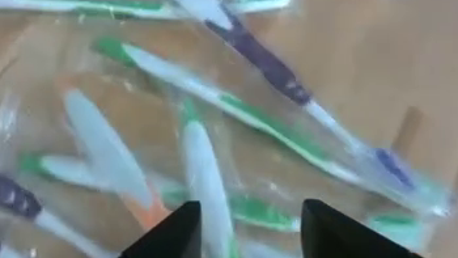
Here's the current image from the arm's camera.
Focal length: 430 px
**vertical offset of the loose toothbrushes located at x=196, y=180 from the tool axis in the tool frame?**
Down by 2.1 centimeters

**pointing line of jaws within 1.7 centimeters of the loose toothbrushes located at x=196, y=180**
No

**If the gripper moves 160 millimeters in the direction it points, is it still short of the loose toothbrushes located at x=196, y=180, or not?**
No

